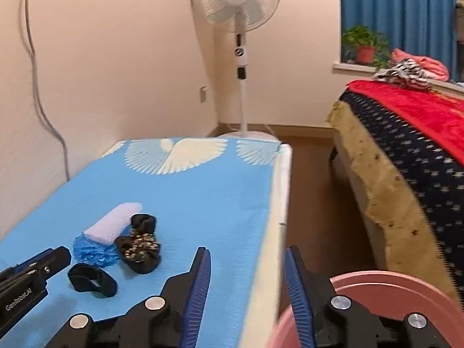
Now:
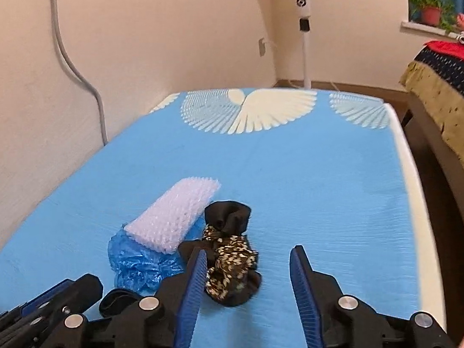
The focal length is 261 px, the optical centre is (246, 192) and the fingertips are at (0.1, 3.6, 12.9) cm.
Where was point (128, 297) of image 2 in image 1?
[86, 268]
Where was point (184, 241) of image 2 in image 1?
[118, 237]
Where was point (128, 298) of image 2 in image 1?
[86, 268]
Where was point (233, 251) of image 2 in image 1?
[142, 241]
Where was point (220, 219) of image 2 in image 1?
[138, 223]
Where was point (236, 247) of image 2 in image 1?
[145, 239]
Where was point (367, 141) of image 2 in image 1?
[252, 174]
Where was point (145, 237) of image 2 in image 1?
[96, 236]
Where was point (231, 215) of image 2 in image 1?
[143, 221]
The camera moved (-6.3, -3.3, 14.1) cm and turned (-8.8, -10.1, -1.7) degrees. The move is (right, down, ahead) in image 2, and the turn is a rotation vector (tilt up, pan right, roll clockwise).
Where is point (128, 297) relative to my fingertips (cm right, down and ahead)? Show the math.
Match in image 1: (86, 268)
Lens distortion: large, but it has little effect on this depth
Corrected for the turn = (86, 268) rotated by (8.8, 10.1, 1.7) degrees = (146, 218)
Disparity in y = 218 - 297 = -79 px
Pixels from centre = 218 - 192 = 26 px
Depth = (focal length * move down - pixels from centre * move ahead) / disparity = (261 * (-3.3) - 26 * 14.1) / (-79) = (-861.3 - 366.6) / (-79) = -1227.9 / (-79) = 15.5 cm
Right of the camera ≈ -8.1 cm
Down from the camera ≈ 7.3 cm
From the fingertips = (right, down, depth) - fingertips = (-8.1, 7.3, 15.5) - (0.1, 3.6, 12.9) = (-8.2, 3.7, 2.6) cm
Would closing now pinch that exact spot? no
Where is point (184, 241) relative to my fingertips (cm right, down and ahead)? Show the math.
Match in image 1: (118, 237)
Lens distortion: too large to triangulate
Depth ≈ 19.6 cm
Right of the camera ≈ -4.8 cm
Down from the camera ≈ 3.9 cm
From the fingertips = (right, down, depth) - fingertips = (-4.8, 3.9, 19.6) - (0.1, 3.6, 12.9) = (-4.9, 0.3, 6.7) cm
Would closing now pinch that exact spot? no
